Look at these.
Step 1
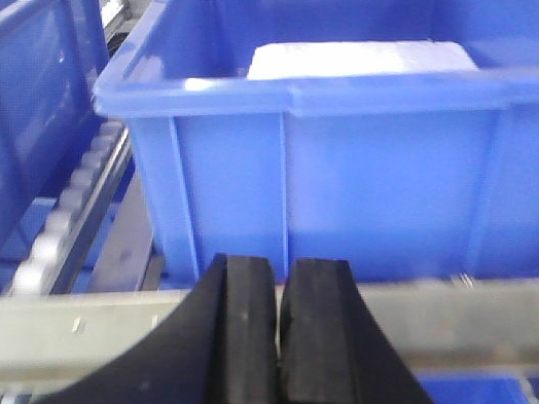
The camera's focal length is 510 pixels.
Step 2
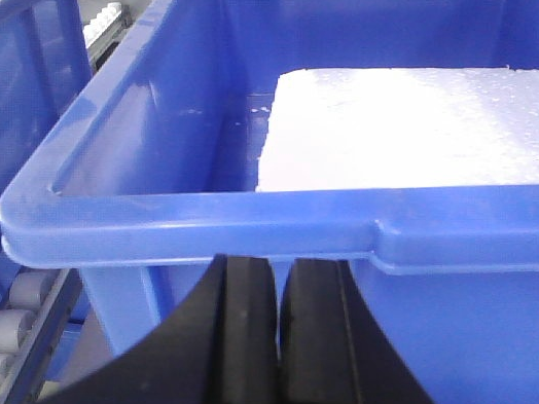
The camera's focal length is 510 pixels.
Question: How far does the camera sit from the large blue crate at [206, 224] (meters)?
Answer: approximately 0.138 metres

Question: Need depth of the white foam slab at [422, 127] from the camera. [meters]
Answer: approximately 0.375 metres

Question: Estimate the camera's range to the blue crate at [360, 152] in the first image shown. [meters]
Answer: approximately 0.337 metres

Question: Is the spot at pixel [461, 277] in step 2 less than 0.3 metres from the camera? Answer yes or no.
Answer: yes

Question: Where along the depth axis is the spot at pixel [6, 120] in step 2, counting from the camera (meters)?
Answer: approximately 0.383 metres

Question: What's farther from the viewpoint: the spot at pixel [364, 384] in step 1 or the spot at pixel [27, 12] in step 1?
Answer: the spot at pixel [27, 12] in step 1

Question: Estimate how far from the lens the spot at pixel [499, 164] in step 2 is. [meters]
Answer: approximately 0.332 metres

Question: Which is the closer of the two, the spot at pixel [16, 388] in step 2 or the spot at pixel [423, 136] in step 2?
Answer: the spot at pixel [16, 388] in step 2

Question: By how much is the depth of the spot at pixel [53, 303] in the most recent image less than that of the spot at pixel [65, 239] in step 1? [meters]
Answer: 0.105 metres

